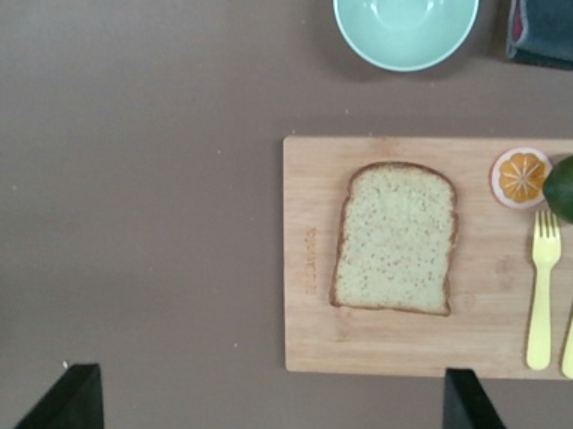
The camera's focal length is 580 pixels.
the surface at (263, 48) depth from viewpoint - 54.1 centimeters
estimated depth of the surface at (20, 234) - 62.0 centimeters
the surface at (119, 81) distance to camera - 56.6 centimeters
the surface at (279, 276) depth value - 59.5 centimeters
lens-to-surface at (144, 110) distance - 57.0 centimeters
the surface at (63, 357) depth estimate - 64.9 centimeters
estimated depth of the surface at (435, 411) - 61.0 centimeters
